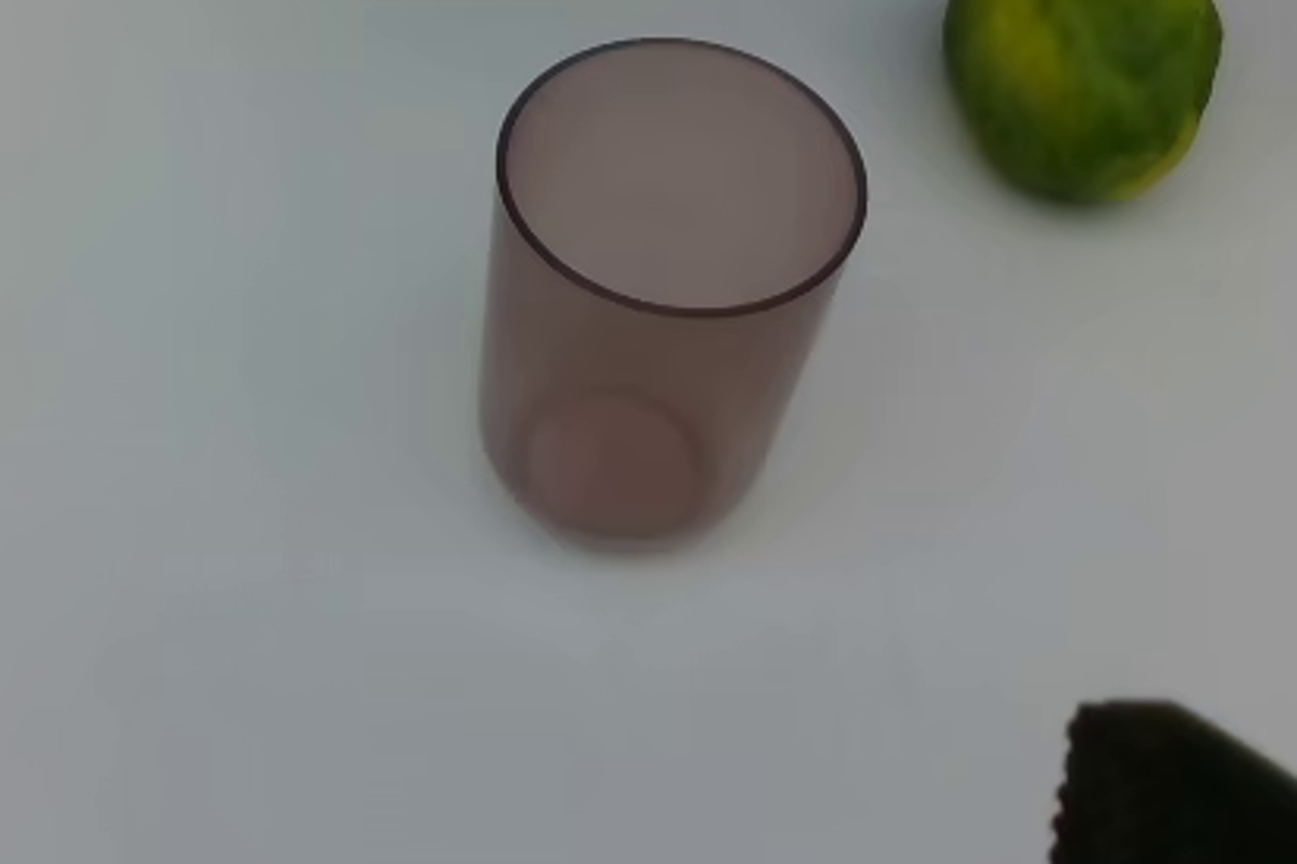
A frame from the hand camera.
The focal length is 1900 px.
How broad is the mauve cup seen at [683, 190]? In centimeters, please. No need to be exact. 6 cm.
